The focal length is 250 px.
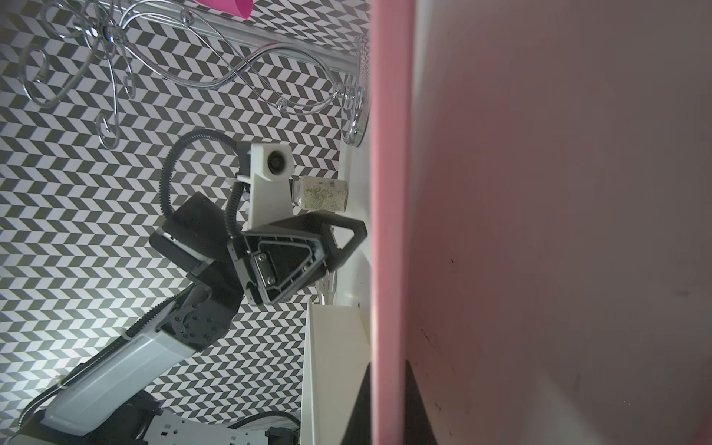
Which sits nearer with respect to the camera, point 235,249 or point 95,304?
point 235,249

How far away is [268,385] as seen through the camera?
2.625ft

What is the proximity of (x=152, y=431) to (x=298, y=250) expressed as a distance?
1.354 ft

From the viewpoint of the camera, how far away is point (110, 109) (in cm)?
52.1

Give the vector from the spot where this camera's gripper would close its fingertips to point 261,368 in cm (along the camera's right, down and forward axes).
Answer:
(-32.7, 35.3, 67.7)

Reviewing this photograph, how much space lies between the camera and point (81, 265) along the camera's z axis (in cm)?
57.1

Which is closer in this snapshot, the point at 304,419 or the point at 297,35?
the point at 304,419

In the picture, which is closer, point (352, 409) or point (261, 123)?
point (352, 409)

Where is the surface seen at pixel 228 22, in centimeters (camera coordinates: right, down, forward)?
(-28.7, -40.3, 52.0)

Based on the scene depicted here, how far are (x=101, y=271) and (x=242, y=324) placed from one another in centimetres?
33.9

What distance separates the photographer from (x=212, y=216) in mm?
282

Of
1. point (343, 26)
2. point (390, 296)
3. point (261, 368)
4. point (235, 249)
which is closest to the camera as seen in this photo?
point (390, 296)

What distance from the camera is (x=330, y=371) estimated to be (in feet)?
0.808

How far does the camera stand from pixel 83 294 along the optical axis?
1.922 feet

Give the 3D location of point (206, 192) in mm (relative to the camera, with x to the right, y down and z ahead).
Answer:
(-387, -82, 602)

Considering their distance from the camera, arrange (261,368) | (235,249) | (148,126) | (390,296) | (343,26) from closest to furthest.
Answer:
(390,296)
(235,249)
(343,26)
(148,126)
(261,368)

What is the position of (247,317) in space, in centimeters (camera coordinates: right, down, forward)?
(-34.1, 23.6, 71.1)

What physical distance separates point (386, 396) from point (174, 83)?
2.370 feet

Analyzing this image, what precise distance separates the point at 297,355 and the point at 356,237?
700mm

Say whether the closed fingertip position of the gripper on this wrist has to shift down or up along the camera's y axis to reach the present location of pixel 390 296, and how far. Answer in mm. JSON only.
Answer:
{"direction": "up", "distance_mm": 37}

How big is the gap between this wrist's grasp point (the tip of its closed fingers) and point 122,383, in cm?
40.7

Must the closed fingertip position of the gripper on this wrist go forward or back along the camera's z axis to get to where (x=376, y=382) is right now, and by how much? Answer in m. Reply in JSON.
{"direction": "back", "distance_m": 0.039}

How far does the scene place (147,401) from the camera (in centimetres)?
38.5

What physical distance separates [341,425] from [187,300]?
301mm

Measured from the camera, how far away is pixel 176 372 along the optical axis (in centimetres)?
69.8

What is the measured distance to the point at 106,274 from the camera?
58.9cm

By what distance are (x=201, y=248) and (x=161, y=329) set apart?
119mm
